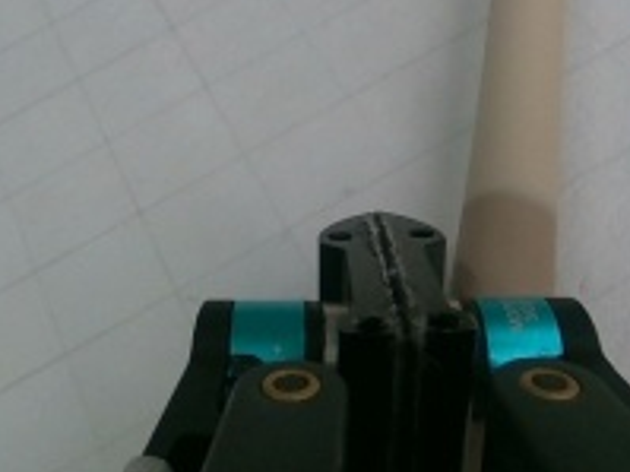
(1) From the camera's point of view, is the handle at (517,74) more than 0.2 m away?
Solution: no
